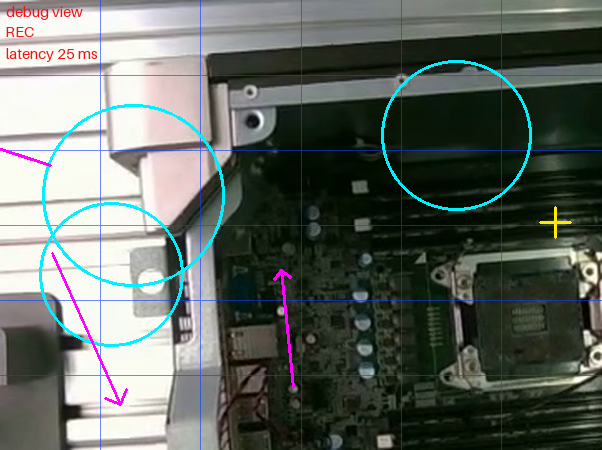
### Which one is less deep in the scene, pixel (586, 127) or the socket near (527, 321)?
pixel (586, 127)

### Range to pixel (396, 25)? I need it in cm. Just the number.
39.9

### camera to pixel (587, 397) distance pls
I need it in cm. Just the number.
34.6

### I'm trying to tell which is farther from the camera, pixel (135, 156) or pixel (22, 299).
pixel (22, 299)

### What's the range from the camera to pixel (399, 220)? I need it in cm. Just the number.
36.2

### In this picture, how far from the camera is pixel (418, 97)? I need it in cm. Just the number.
22.2

